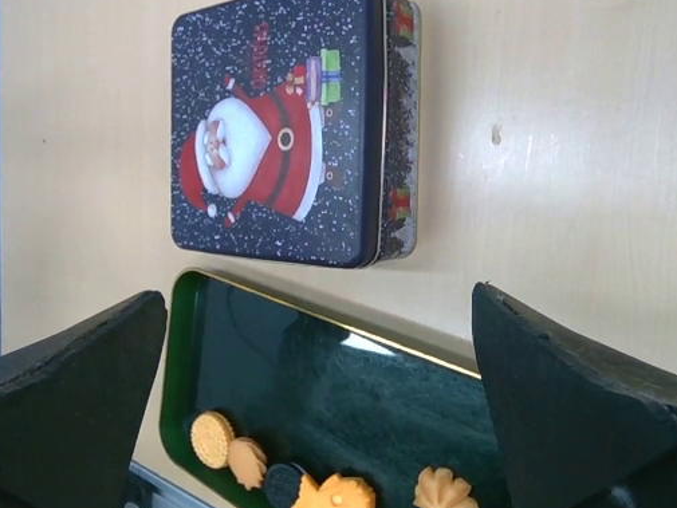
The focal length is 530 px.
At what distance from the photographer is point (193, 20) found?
0.354 m

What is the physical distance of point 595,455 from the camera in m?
0.080

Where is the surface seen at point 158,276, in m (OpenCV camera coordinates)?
(-0.170, 0.021, 0.502)

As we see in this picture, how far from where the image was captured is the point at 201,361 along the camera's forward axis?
0.472 meters

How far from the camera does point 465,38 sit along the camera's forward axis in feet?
1.035

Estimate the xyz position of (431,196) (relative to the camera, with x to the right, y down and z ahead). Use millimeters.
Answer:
(59, -37, 338)

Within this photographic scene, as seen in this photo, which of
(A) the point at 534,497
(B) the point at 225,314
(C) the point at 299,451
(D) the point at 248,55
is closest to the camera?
(A) the point at 534,497

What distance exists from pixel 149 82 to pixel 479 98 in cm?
32.1

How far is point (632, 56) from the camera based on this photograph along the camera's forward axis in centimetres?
26.7

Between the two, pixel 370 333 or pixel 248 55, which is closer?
pixel 248 55

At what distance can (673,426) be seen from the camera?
0.061 meters

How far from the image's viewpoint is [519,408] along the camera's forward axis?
113mm

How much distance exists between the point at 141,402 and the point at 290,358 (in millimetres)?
283

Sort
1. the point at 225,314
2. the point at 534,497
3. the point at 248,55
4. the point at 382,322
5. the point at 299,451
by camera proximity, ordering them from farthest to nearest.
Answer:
the point at 225,314
the point at 299,451
the point at 382,322
the point at 248,55
the point at 534,497

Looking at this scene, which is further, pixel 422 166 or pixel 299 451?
pixel 299 451

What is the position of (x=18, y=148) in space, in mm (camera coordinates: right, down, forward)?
(-395, -131, 640)

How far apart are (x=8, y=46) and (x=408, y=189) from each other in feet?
1.919

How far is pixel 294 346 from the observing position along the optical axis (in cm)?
40.9

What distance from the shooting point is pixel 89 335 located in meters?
0.107

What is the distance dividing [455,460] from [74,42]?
54.8 cm

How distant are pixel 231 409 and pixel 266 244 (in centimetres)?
18.9

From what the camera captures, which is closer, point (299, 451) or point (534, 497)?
point (534, 497)

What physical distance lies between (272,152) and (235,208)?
0.047 metres
